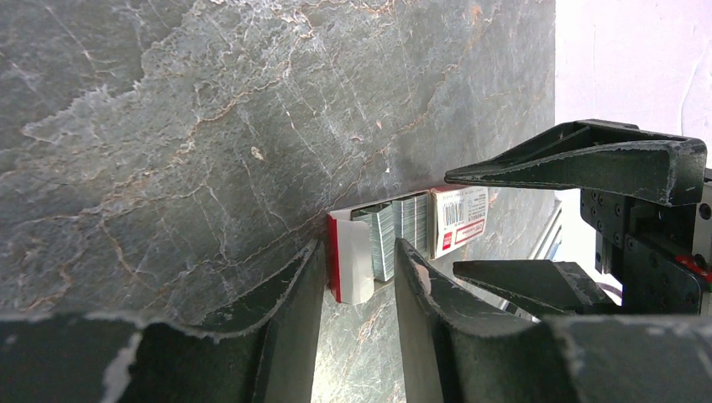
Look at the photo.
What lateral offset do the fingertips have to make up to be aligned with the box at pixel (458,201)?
0.060 m to the right
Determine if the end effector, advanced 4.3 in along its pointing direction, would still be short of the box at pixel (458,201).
no
